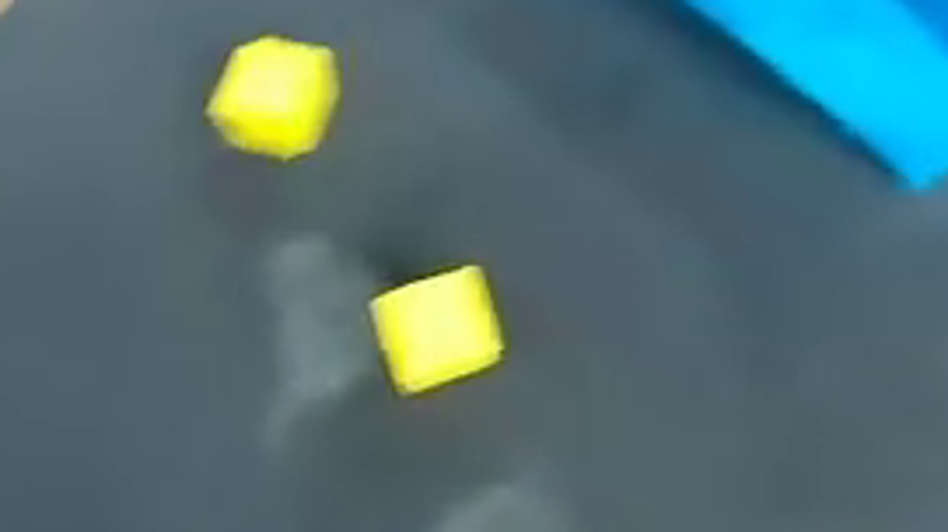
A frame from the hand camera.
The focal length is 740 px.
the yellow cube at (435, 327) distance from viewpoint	9.3 inches
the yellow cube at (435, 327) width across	1.5 inches
